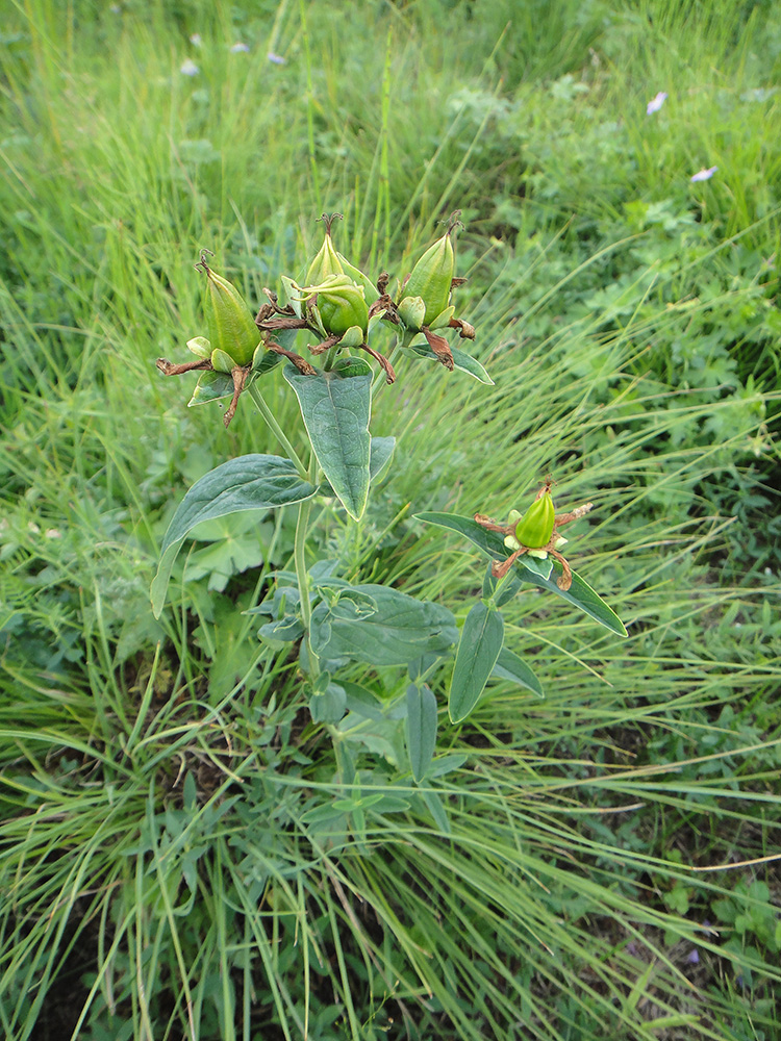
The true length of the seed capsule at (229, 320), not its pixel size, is 24mm.
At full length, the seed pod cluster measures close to 69mm.
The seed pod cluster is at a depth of 162mm.
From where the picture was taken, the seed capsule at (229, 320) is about 160mm away.
